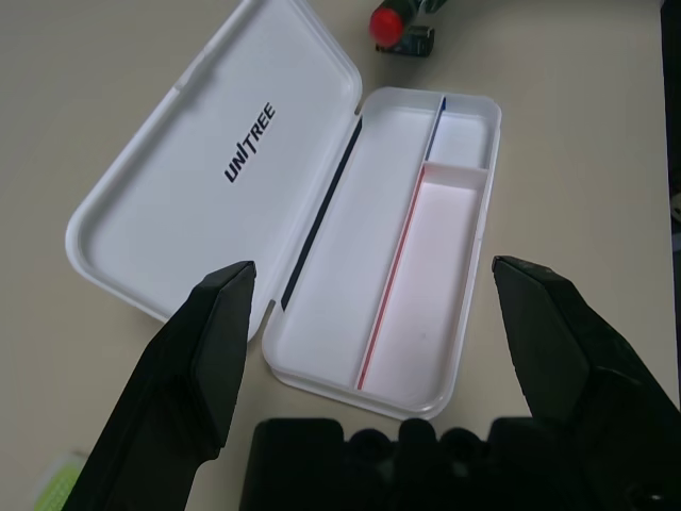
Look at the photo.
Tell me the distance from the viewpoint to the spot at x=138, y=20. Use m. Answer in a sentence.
I'd estimate 0.376 m.

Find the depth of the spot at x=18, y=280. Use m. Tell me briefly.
Roughly 0.232 m.

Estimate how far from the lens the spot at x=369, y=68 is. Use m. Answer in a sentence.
That's 0.313 m.

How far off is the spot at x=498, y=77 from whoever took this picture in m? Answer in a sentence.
I'd estimate 0.296 m.

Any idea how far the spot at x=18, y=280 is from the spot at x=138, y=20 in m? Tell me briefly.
Looks like 0.268 m.

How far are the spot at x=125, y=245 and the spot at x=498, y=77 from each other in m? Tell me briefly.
Roughly 0.267 m in a straight line.

